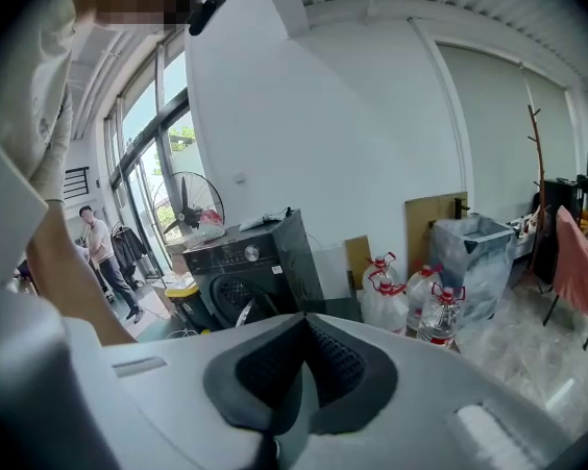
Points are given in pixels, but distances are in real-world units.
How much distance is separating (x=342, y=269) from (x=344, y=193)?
0.59 metres

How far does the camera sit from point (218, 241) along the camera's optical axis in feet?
2.49

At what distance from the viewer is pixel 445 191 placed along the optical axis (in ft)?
3.00

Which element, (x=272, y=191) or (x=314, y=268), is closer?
(x=314, y=268)

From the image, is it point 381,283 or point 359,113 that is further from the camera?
point 359,113

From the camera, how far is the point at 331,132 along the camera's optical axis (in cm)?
103.0

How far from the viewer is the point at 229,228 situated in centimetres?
107.4

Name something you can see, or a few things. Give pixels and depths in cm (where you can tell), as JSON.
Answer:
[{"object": "machine", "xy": [248, 268], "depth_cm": 64.7}, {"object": "pink chair", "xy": [582, 268]}]

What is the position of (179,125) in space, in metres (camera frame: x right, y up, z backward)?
(-1.534, 1.442, -1.624)

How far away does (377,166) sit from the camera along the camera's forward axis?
3.352ft

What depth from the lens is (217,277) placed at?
0.73 metres

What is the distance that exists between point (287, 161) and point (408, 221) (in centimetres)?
107.4

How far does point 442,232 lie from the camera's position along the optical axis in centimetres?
84.8

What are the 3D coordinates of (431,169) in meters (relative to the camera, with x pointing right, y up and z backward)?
(1.030, 0.511, -0.905)

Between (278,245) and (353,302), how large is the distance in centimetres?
92.2

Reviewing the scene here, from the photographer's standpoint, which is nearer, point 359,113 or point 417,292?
point 417,292

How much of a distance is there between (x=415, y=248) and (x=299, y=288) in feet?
3.52

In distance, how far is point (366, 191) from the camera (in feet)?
3.62
